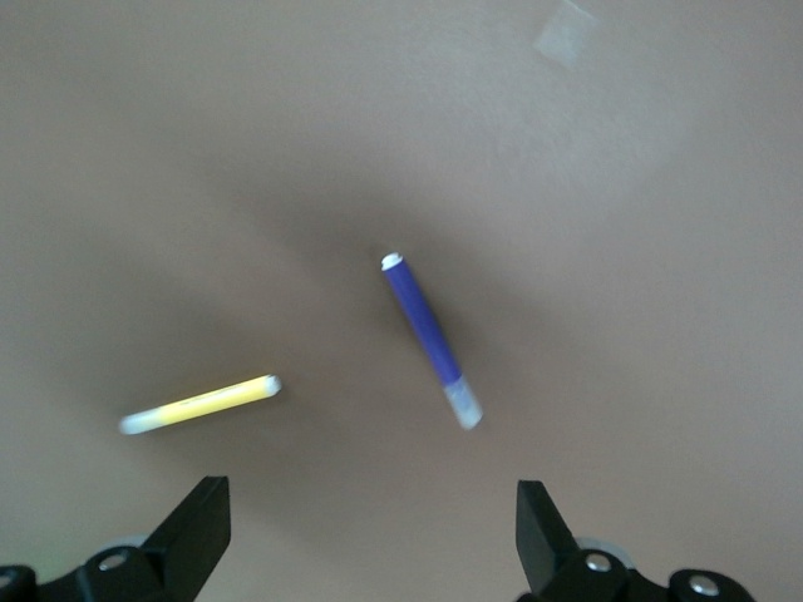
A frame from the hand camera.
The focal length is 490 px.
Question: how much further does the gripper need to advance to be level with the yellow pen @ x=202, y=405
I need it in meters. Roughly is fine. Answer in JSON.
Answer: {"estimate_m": 0.20}

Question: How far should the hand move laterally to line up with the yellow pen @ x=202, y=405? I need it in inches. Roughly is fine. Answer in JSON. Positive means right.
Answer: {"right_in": -6}

